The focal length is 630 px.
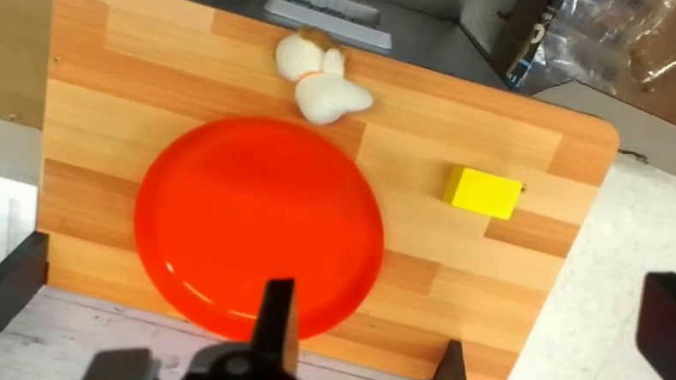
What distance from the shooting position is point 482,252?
1.554 ft

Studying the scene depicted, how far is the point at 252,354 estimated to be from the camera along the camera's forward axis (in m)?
0.116

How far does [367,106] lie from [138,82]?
0.164m

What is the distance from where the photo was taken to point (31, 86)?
0.562 metres

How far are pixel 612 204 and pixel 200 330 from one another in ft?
2.327

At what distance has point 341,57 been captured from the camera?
41.2cm

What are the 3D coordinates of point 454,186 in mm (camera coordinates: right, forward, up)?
(82, 441, 2)

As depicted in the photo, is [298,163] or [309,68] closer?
[309,68]

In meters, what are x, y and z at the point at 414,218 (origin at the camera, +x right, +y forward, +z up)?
(0.058, 0.469, -0.022)

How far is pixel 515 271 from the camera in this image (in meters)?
0.477

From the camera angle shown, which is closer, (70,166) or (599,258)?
(70,166)

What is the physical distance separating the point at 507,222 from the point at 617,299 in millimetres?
677

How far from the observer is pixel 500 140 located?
0.441 metres

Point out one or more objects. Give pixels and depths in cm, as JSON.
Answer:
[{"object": "yellow block", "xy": [483, 193], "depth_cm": 43.5}, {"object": "orange-red plate", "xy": [261, 220], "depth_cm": 48.1}]

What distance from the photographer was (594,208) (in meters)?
0.969

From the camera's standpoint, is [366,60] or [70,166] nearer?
[366,60]

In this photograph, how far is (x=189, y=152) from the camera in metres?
0.464
